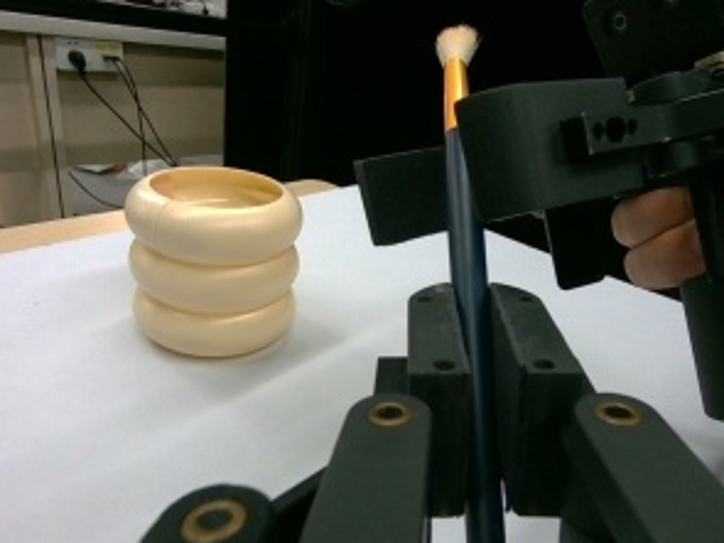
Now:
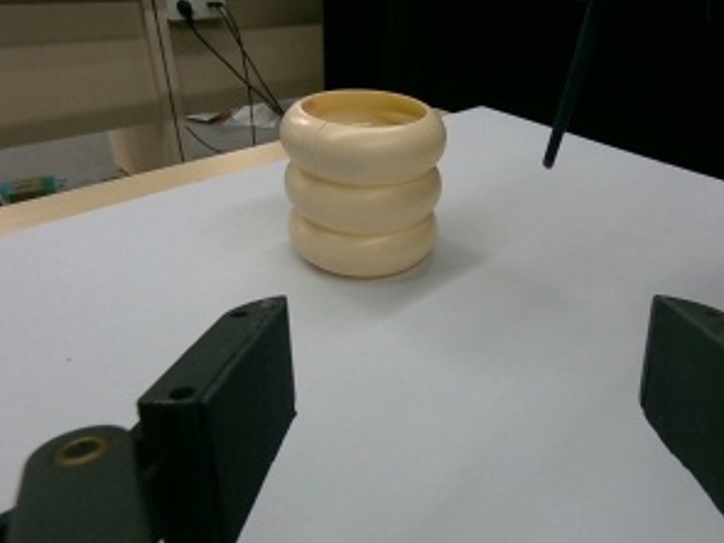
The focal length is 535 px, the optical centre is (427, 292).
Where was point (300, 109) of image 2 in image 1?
[148, 184]
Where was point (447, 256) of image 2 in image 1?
[305, 335]
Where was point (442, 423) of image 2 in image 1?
hidden
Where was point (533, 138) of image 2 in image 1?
hidden
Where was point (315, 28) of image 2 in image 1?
[219, 91]
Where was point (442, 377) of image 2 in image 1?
[277, 467]
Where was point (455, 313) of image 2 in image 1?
[303, 397]
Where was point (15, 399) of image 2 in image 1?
out of view
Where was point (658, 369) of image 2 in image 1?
on the gripper
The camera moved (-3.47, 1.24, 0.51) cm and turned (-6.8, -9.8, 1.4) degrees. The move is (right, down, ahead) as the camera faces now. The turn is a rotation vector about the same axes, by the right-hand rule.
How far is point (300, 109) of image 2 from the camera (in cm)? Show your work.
In image 1: (148, 184)
Lens distortion: small
Without the rotation = (148, 184) rotated by (6.8, 9.8, -1.4) degrees = (247, 132)
Shift in x = 247 - 300 = -53 px
Pixels from centre = 247 - 427 = -180 px
Depth = (focal length * move right - pixels from centre * move ahead) / shift = (535 * (-3.47) - (-180) * 0.51) / (-53) = (-1856.45 - (-91.8)) / (-53) = -1764.65 / (-53) = 33.3 cm
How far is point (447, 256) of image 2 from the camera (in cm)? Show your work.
In image 1: (305, 335)
Lens distortion: small
Without the rotation = (305, 335) rotated by (6.8, 9.8, -1.4) degrees = (399, 273)
Shift in x = 399 - 447 = -48 px
Pixels from centre = 399 - 427 = -28 px
Depth = (focal length * move right - pixels from centre * move ahead) / shift = (535 * (-3.47) - (-28) * 0.51) / (-48) = (-1856.45 - (-14.28)) / (-48) = -1842.17 / (-48) = 38.4 cm
